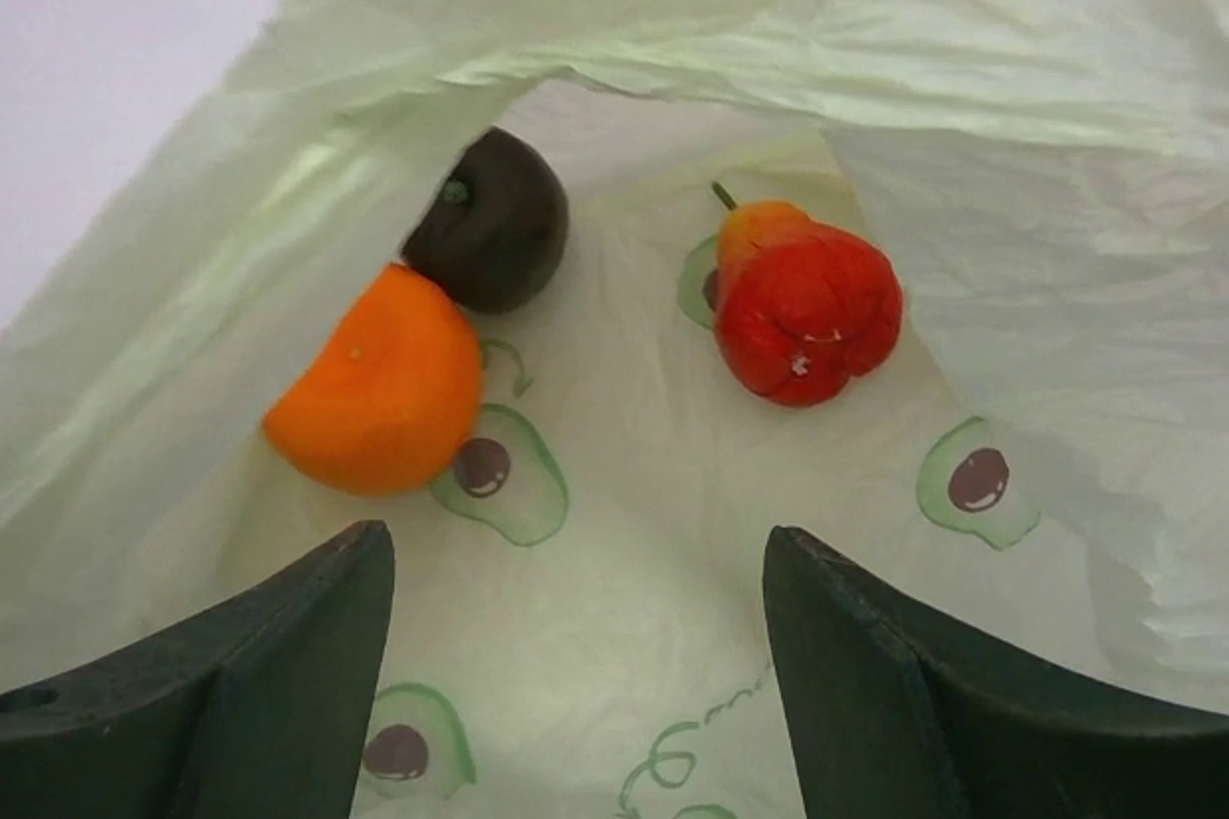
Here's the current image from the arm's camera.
**Should a gripper that must stay clear of the dark round fruit at pixel x=492, y=217 avoid moving left from the red fruit at pixel x=805, y=312, as seen by the camera?**
yes

**Would the orange fruit at pixel x=377, y=385 have to move rightward in the image to sit directly above or below the red fruit at pixel x=805, y=312?**
yes

**Which way should the orange fruit at pixel x=377, y=385 be pushed to move it toward the nearest side edge of the photo, right or left?**
left

